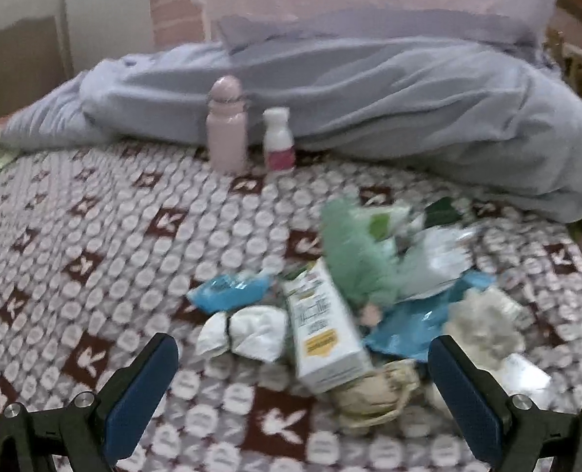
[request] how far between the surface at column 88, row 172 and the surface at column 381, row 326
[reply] 648 millimetres
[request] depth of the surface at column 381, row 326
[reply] 260 millimetres
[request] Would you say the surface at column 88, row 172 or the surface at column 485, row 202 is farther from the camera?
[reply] the surface at column 88, row 172
